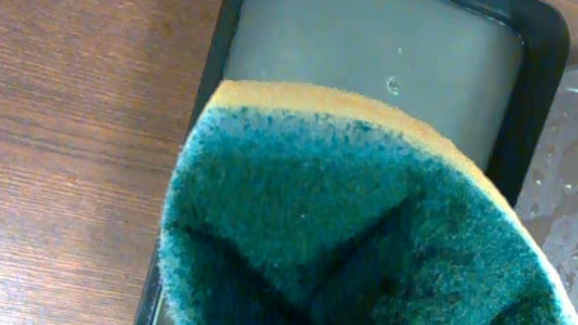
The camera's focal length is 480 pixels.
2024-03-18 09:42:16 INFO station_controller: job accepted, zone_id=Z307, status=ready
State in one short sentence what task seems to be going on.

A soft, fuzzy item seems to be being moved over a tray, perhaps to wipe it or to be placed in it.

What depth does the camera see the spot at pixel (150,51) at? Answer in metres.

0.281 m

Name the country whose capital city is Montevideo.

Montevideo is the capital of Uruguay.

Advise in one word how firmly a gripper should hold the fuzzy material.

Gently

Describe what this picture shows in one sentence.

A fuzzy teal-green piece of material with a tan edge is held over a black-rimmed tray with a greyish-green inside, on a brown wood-grain surface.

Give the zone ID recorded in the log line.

The zone ID is Z307.

